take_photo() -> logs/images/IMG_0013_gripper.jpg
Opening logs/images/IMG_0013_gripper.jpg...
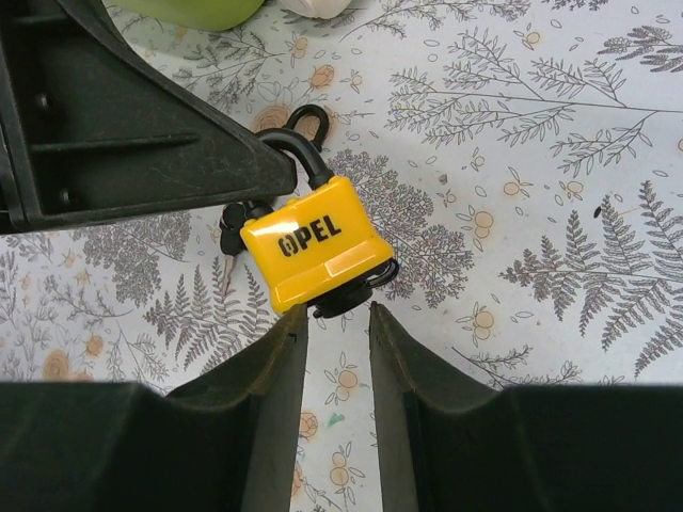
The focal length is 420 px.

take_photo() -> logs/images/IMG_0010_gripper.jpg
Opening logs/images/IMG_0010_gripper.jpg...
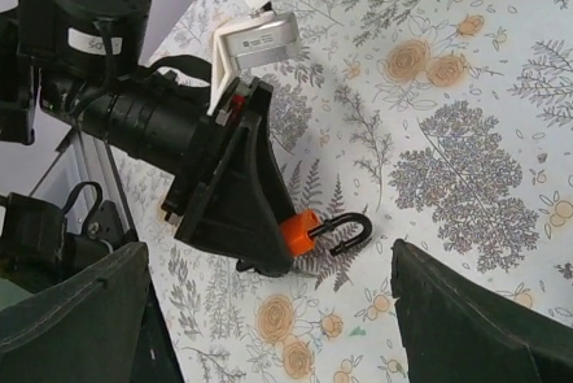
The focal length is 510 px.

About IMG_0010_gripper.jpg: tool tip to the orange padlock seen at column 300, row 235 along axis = 12.7cm.
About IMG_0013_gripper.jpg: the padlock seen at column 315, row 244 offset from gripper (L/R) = 0.8cm to the left.
